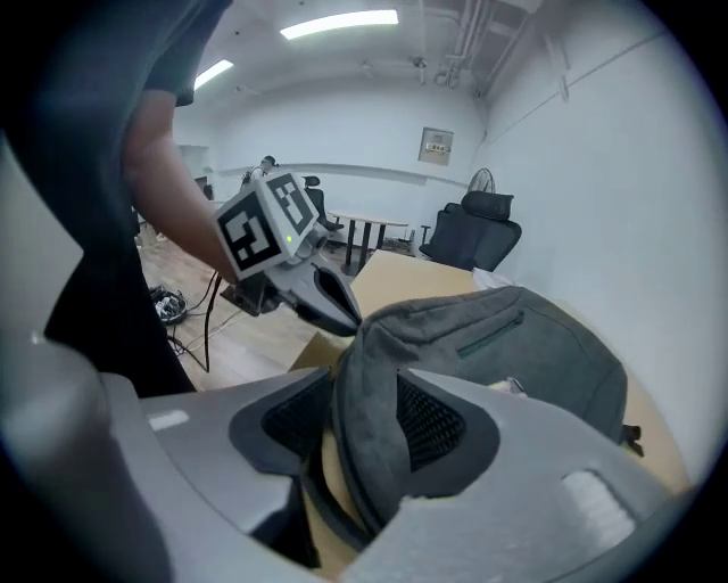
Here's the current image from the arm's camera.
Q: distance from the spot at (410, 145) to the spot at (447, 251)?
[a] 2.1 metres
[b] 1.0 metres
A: a
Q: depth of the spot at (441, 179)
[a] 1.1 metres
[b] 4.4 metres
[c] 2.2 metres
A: c
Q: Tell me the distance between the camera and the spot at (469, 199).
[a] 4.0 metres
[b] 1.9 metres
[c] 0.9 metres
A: c
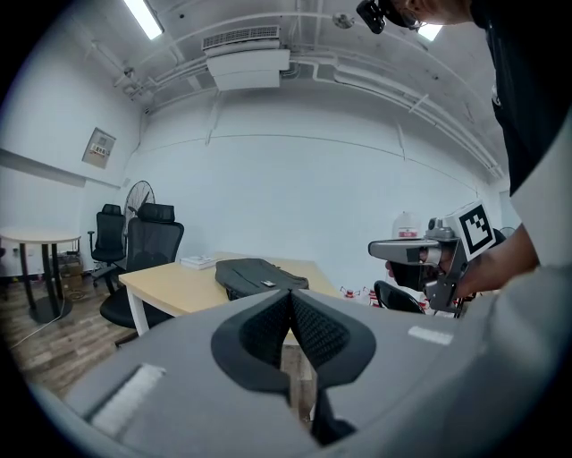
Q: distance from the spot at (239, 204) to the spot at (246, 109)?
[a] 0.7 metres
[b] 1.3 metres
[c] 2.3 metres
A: b
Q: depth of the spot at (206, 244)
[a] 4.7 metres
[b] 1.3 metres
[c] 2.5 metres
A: b
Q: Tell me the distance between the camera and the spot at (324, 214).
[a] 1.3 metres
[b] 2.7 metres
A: a
